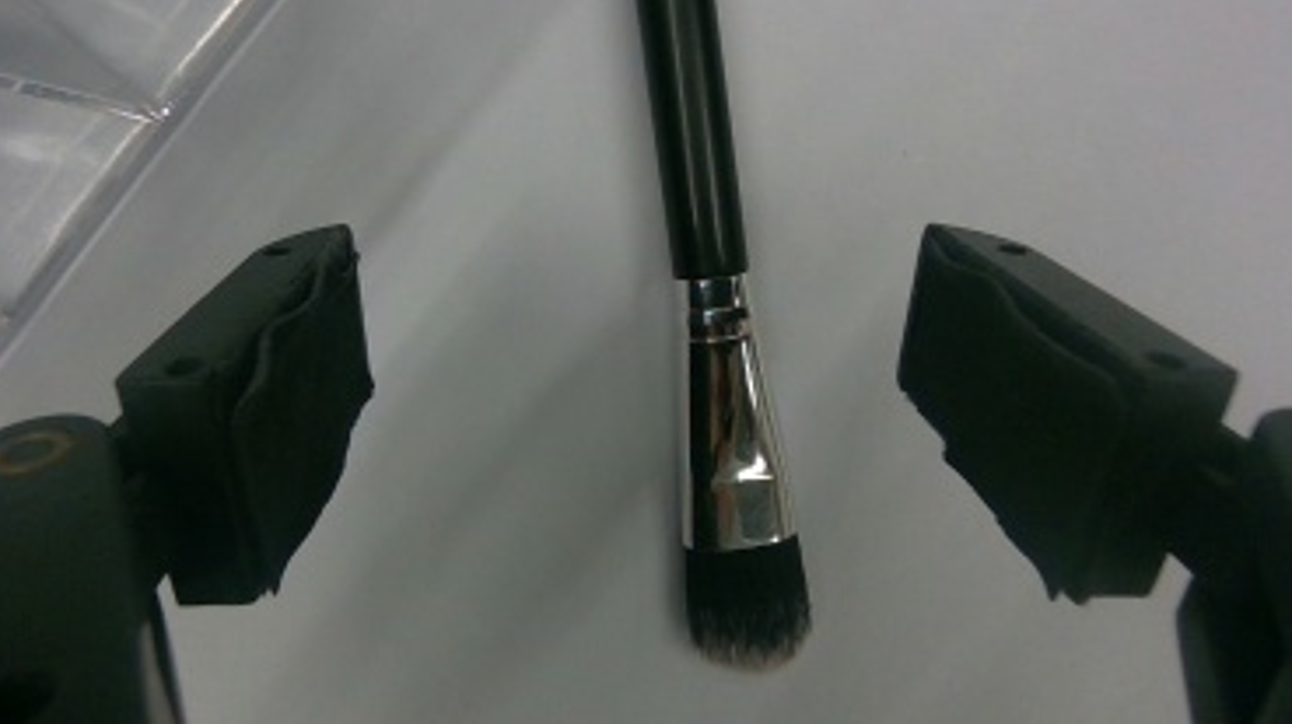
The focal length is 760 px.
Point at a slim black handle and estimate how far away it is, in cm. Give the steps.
Position in the image: (705, 243)
Opposite edges: (650, 84), (723, 75)
Size in the image = √((723 - 650)² + (84 - 75)²) = 74 px
Real size ≈ 1.1 cm
Depth = focal length × real size / size in the image = 760 × 1.1 / 74 = 11.3 cm
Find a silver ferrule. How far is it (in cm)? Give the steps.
Position in the image: (737, 484)
Opposite edges: (738, 278), (738, 547)
Size in the image = 547 - 278 = 269 px
Real size ≈ 4.5 cm
Depth = focal length × real size / size in the image = 760 × 4.5 / 269 = 12.7 cm
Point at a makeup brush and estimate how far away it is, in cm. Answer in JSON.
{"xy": [740, 550], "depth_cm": 12.6}
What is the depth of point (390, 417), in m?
0.129
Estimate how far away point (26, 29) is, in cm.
11.9
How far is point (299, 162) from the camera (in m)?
0.124
